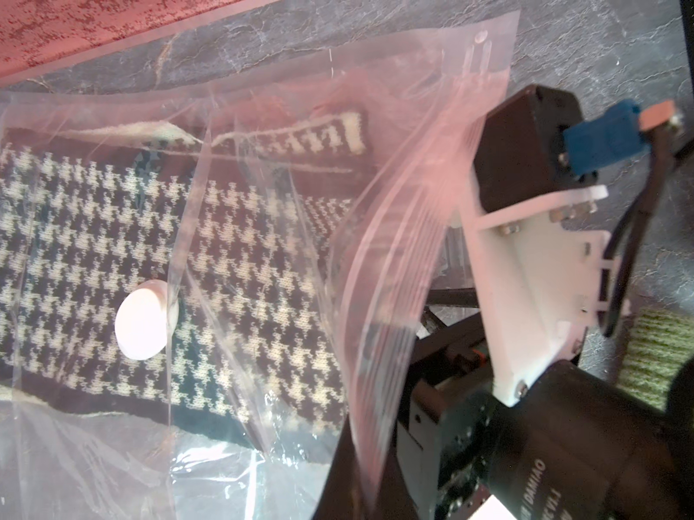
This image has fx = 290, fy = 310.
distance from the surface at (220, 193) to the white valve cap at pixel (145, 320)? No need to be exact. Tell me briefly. roughly 11cm
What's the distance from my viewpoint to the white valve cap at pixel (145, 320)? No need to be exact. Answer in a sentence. I'd estimate 23cm.
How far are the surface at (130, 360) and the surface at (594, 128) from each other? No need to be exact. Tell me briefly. Just about 31cm.
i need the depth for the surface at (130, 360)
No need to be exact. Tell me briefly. Close to 24cm.
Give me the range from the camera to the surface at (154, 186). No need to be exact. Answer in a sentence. Its depth is about 25cm.
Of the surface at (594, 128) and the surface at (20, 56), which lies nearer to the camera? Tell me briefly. Looks like the surface at (594, 128).
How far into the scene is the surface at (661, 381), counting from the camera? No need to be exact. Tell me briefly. About 17cm from the camera.
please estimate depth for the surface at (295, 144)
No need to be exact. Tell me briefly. Close to 25cm.
